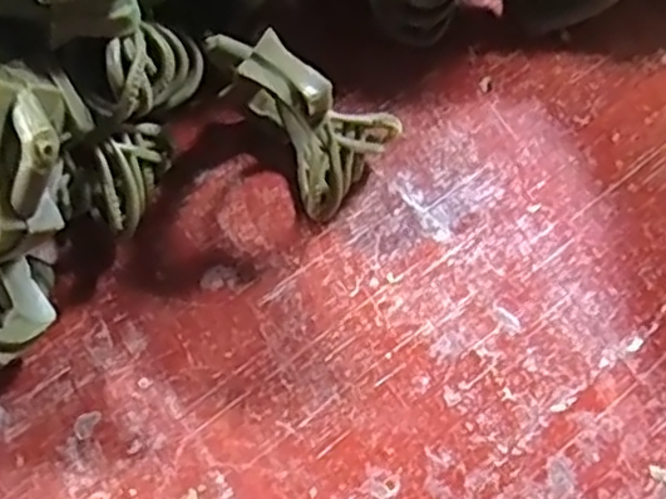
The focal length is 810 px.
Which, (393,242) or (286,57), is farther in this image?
(393,242)

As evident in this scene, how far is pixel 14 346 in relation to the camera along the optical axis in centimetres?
16.4

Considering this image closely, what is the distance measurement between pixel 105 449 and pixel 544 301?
99 millimetres

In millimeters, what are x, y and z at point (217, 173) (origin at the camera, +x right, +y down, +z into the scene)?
(-28, -18, 193)

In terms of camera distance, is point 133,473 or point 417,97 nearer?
point 133,473

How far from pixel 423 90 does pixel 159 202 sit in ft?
0.228

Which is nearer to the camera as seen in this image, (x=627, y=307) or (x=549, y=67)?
(x=627, y=307)

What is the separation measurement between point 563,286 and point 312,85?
0.230 ft

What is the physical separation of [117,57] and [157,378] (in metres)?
0.068

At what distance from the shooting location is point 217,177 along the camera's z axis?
7.59 inches

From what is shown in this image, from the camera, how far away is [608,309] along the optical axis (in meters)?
0.174

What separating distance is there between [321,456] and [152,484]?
3.5 cm

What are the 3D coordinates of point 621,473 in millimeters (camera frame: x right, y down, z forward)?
(58, 45, 161)

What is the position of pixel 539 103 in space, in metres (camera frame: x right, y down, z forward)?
(0.050, -0.035, 0.195)

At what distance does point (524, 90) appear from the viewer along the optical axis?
19.7cm

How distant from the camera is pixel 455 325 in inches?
6.91

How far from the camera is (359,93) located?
200 mm

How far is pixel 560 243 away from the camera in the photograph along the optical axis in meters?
0.181

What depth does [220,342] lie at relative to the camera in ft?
0.582

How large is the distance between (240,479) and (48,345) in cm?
5.3

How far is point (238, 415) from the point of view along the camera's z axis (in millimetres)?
171
